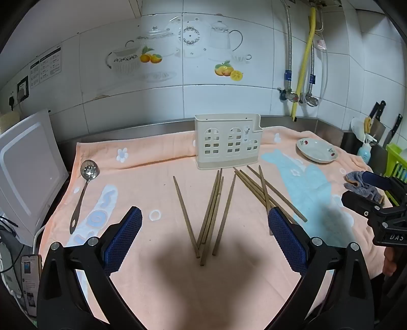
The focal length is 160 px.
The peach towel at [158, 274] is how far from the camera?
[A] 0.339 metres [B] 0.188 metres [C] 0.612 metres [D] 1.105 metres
B
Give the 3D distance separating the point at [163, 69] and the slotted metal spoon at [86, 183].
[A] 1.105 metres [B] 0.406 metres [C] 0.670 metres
B
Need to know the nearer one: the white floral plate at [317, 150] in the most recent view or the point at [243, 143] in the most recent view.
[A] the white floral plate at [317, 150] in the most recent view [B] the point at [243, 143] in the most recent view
B
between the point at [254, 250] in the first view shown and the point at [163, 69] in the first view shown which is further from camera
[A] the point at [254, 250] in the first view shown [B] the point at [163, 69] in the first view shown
B
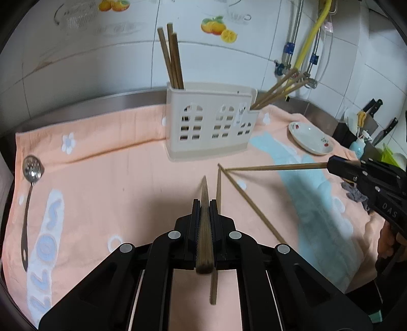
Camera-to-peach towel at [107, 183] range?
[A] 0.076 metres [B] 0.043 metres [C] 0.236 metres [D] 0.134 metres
C
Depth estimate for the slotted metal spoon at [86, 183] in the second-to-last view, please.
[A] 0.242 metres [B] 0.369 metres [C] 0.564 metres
B
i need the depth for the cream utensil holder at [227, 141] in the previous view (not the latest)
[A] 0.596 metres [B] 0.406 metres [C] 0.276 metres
B
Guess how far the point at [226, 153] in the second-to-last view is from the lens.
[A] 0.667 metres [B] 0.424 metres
B
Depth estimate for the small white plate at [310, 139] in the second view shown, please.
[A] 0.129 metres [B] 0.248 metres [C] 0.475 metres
C
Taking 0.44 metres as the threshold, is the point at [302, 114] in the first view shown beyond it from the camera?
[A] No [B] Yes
B
